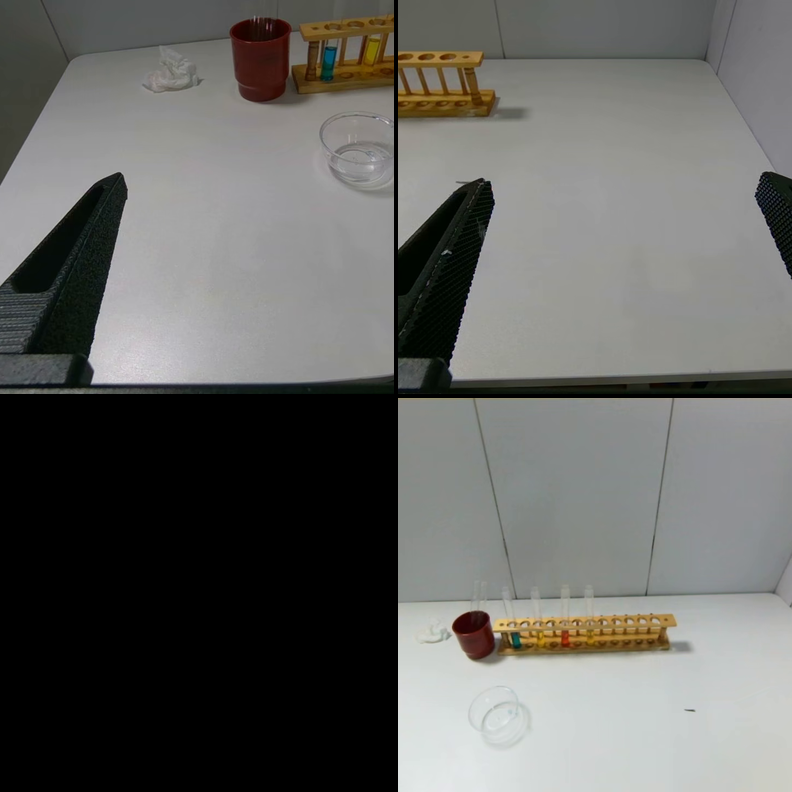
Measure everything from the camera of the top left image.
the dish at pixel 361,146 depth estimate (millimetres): 393
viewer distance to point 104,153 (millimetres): 470
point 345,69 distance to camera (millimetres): 487
